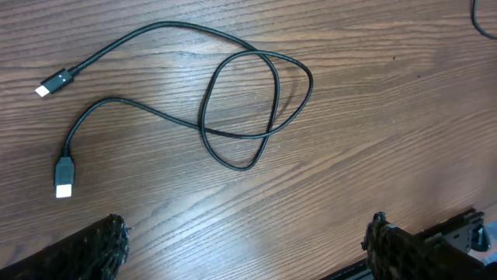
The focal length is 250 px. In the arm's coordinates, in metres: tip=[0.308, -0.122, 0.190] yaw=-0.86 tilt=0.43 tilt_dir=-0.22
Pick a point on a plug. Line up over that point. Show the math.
Plug: pixel (64, 166)
Going straight down, the gripper lands at: (185, 136)
Error right in the picture ~ -0.114 m
Error up in the picture ~ -0.021 m
Picture right, in the arm's axes = (cos(yaw), sin(yaw)) = (cos(-0.86), sin(-0.86)) = (0.652, -0.758)
Picture up, in the arm's axes = (-sin(yaw), cos(yaw)) = (0.758, 0.652)
Move = error right * picture right + error up * picture up = -0.114 * (0.652, -0.758) + (-0.021) * (0.758, 0.652) = (-0.090, 0.073) m
Goal = tip + move = (0.308, -0.122) + (-0.090, 0.073) = (0.218, -0.049) m
Distance to move = sqrt((-0.090)**2 + 0.073**2) = 0.116 m
Lined up to begin with (within 0.02 m)? 0.116 >= 0.02, so no
